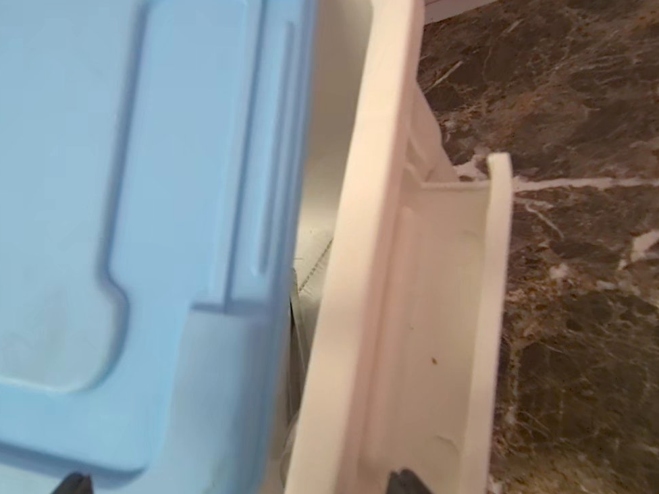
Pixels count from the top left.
the spot at (514, 430) distance from viewpoint: 25 cm.
the spot at (333, 295) / the spot at (14, 304) distance: 10 cm.
d(the spot at (120, 92), the spot at (139, 162)): 2 cm.
